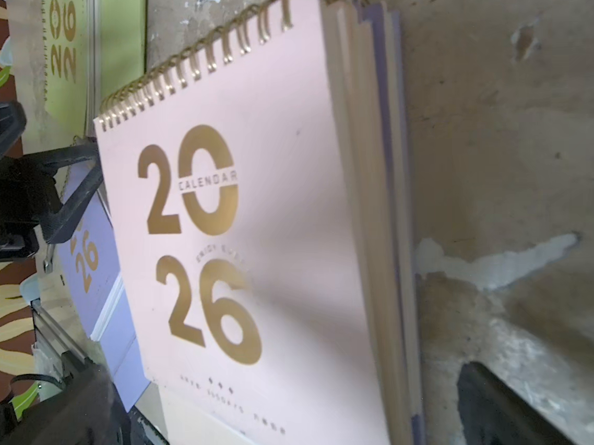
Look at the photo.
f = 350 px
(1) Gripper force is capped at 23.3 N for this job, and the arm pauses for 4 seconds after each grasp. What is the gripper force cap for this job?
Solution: 23.3 N
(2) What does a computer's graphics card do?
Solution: It processes and produces the images shown on the computer's screen.
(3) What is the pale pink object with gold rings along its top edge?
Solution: A spiral-bound desk calendar
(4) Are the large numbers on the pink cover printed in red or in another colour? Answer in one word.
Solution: Gold
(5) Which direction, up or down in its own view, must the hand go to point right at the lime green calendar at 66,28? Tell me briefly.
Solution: Up in the wrist-cam view.
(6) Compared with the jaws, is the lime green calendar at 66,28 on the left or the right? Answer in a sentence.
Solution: It's left for the lime green calendar at 66,28.
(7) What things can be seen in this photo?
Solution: Spiral-bound calendars in pink, lime green and lavender, black mechanical parts, a cable and a worn, stained surface.
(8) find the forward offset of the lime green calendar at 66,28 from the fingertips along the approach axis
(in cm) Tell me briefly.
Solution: 29.0 cm in the pointing direction.
